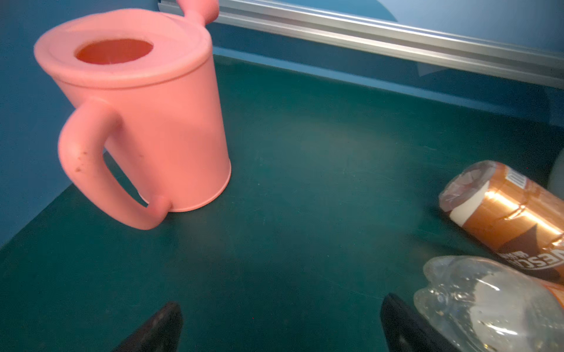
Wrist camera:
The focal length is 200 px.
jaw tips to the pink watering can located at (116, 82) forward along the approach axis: 4 centimeters.
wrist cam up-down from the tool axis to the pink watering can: 9 centimeters up.
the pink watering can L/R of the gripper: Left.
